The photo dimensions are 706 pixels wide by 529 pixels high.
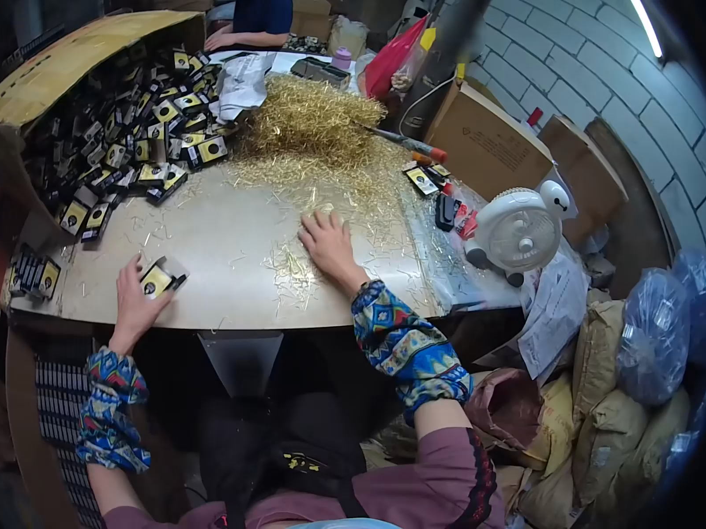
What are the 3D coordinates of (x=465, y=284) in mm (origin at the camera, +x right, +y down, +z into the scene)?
(263, 46, 594)

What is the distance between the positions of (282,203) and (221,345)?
1.019 ft

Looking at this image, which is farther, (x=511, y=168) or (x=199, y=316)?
(x=511, y=168)

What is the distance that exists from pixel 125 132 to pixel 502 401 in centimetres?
142.9

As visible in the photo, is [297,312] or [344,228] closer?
[297,312]

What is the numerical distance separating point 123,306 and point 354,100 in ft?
2.10

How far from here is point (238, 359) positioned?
0.42 m

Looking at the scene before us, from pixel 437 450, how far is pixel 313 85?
2.504ft

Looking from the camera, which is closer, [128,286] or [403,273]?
[128,286]

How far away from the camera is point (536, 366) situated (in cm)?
68.2

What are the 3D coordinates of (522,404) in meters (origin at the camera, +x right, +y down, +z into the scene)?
(0.644, 0.513, 0.765)

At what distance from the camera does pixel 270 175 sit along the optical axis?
56.8 centimetres

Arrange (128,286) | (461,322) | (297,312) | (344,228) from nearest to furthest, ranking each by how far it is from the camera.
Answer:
(128,286), (297,312), (344,228), (461,322)

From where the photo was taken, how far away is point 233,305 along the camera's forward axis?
16.61 inches

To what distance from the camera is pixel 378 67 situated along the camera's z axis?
613 mm

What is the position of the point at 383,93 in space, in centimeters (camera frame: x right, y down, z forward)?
(10.3, -49.4, 67.1)

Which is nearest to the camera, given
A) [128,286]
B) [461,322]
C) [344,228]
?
[128,286]

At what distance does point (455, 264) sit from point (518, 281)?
0.21m

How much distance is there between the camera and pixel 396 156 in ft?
2.43

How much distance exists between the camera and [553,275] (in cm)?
72.6

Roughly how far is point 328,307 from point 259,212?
0.23 metres

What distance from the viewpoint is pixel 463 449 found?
0.733ft

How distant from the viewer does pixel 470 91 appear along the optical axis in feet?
1.97
